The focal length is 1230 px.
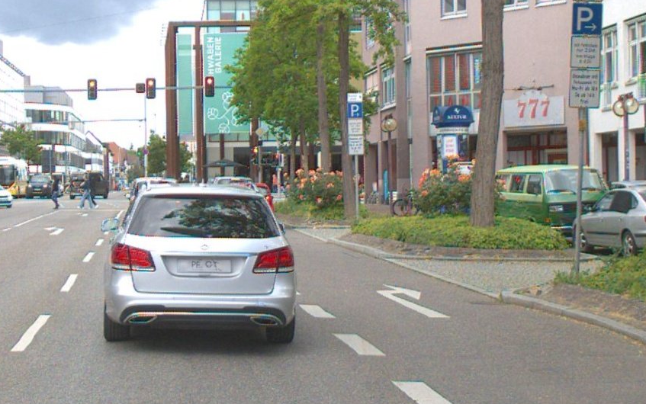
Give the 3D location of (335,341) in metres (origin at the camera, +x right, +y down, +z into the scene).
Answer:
(0.12, 1.28, 11.98)

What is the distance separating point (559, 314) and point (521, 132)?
45283mm

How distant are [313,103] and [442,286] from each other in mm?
32103

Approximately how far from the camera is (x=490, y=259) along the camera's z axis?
80.7 ft

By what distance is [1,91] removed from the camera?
62.8 m

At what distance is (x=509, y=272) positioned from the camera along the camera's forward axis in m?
21.9

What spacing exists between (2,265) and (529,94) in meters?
38.4

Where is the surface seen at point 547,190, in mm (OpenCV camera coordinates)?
(5395, -280, 30528)

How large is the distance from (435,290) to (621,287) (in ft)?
11.3

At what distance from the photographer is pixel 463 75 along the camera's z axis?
193 feet

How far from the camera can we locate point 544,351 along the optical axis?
37.3ft

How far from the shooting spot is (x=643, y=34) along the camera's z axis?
46059 millimetres

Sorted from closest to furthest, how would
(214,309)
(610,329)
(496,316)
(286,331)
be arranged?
(214,309)
(286,331)
(610,329)
(496,316)

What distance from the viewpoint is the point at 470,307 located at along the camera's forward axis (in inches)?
617

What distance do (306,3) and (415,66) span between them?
68.5 ft

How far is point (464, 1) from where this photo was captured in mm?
63462

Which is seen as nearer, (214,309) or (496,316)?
(214,309)

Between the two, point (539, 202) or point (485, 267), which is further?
point (539, 202)

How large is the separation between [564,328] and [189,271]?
4468mm

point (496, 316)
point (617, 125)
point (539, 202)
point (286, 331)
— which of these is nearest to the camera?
point (286, 331)

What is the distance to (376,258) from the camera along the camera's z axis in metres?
25.7

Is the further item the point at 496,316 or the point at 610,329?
the point at 496,316

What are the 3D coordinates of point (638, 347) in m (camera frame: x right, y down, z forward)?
(2.89, 1.28, 11.76)
